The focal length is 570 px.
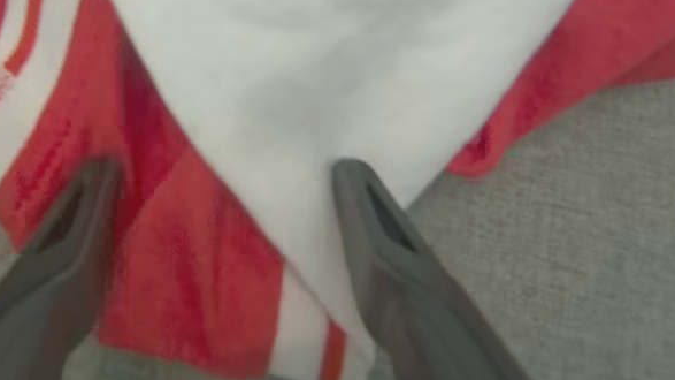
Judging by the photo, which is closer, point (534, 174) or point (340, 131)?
point (340, 131)

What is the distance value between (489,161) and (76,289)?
3.42 inches

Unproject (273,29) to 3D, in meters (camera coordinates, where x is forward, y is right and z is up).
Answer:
(0.093, -0.011, 0.027)

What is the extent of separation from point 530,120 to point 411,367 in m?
0.071

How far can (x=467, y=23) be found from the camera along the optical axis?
0.107m

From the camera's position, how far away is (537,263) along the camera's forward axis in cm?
13.0

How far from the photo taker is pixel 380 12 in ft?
0.330

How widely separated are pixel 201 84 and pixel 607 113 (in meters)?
0.100

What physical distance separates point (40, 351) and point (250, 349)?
0.040m

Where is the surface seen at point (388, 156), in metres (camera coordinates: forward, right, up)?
(0.109, 0.009, 0.006)

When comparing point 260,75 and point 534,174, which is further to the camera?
point 534,174

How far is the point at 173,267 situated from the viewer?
3.83 inches

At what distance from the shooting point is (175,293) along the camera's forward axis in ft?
0.320

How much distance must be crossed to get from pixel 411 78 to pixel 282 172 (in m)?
0.030

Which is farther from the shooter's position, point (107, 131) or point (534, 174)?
point (534, 174)

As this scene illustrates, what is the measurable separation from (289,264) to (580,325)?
64mm

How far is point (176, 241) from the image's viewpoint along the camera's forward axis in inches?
3.81

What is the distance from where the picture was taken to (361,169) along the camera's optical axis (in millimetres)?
101

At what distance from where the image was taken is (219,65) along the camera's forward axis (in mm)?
90

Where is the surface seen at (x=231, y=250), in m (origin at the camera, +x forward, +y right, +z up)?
(0.099, -0.019, -0.011)

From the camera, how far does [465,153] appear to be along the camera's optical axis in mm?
127
